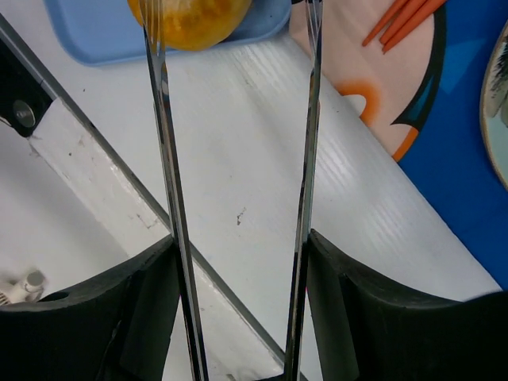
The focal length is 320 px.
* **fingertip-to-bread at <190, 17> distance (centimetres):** 14.5
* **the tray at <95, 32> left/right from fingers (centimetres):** left by 13.2
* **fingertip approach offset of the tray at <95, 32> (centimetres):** 19.8
